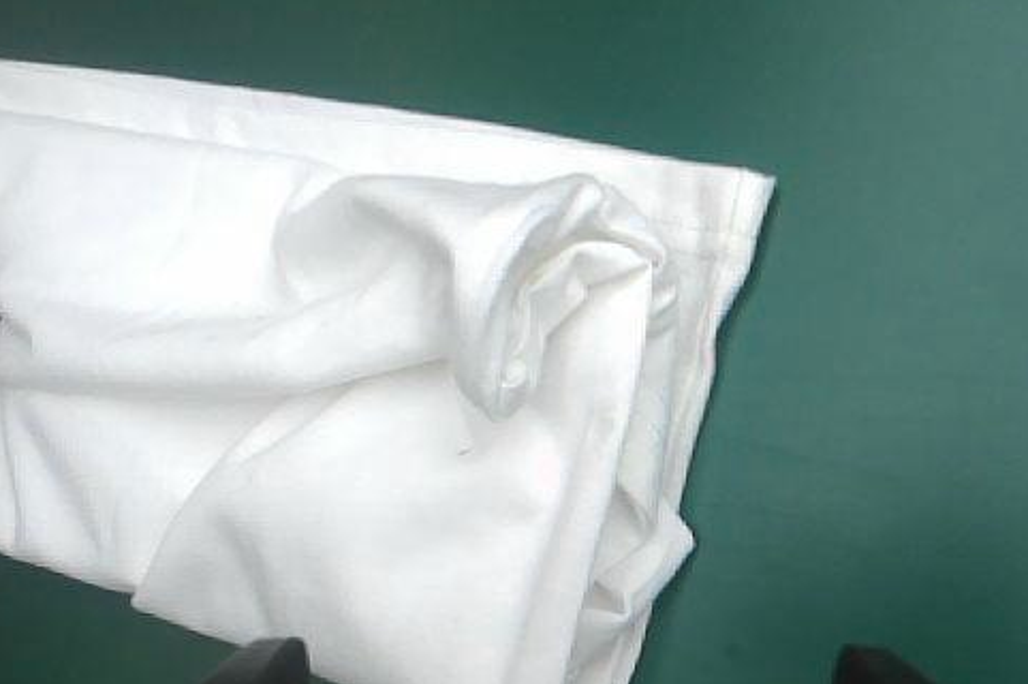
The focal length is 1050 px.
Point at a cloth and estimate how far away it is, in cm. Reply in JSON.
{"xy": [343, 377], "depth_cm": 25.7}
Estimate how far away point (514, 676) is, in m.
0.232
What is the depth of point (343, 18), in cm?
29.8
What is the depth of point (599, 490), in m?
0.231
